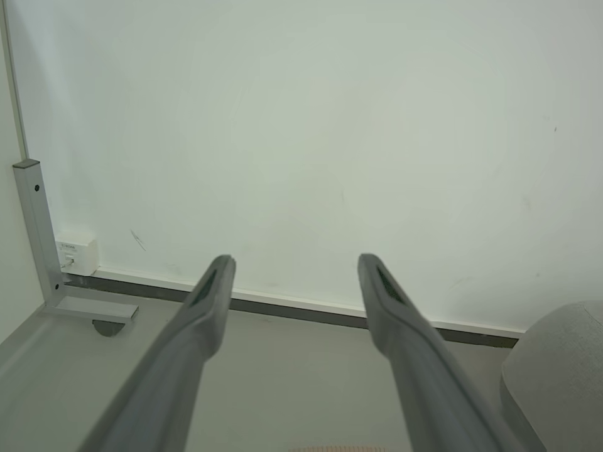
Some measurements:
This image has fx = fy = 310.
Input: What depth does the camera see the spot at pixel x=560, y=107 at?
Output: 0.640m
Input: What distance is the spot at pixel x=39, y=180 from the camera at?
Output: 0.538m
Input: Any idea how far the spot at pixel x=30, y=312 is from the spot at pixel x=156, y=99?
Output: 0.508m
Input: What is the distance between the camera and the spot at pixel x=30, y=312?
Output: 0.575m
